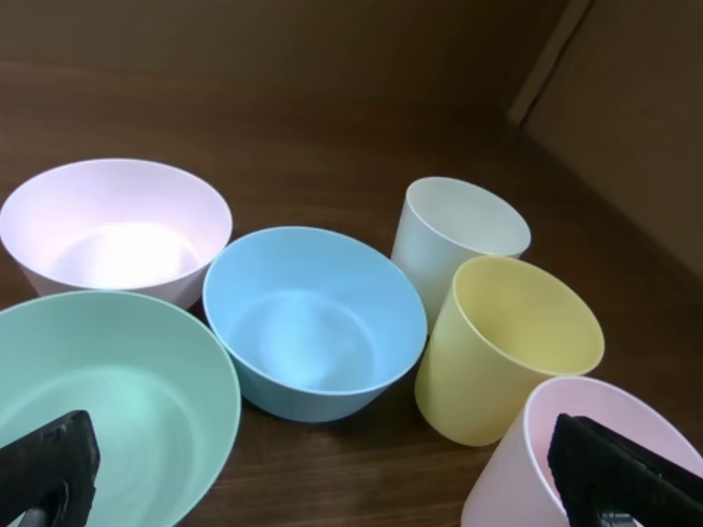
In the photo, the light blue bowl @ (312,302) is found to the left of the gripper.
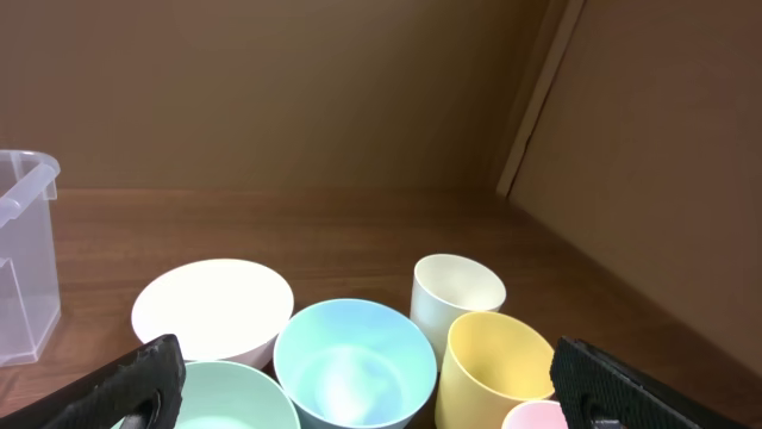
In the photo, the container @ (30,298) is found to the left of the gripper.
